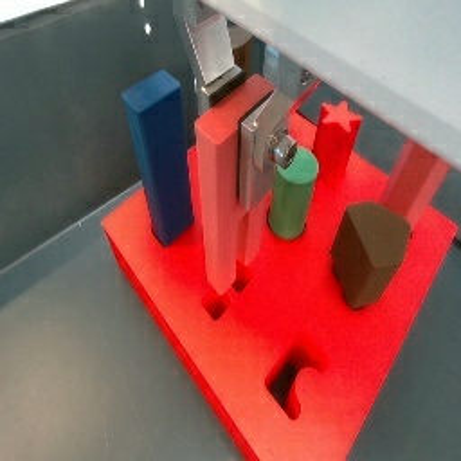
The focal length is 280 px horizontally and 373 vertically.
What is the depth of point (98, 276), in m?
0.285
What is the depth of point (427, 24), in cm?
5.6
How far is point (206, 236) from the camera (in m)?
0.164
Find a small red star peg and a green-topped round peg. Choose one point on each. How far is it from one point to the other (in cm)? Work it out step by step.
Small red star peg: pixel (339, 126), depth: about 23.8 cm
Green-topped round peg: pixel (294, 186), depth: about 20.7 cm
Offset in the image plane: about 6.2 cm
Depth offset = 23.8 - 20.7 = 3.1 cm
Total distance = sqrt(offset in the image plane^2 + depth offset^2) = sqrt(6.2^2 + 3.1^2) = 6.9 cm
